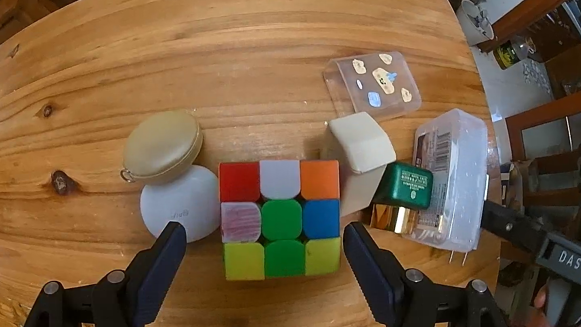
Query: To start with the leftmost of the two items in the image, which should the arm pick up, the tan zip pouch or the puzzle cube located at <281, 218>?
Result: The tan zip pouch
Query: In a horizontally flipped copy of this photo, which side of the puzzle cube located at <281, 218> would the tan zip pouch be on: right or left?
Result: Right
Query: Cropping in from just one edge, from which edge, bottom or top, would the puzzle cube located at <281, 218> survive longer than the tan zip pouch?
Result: Top
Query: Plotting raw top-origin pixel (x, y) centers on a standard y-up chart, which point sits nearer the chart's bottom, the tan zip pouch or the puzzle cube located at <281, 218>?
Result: The tan zip pouch
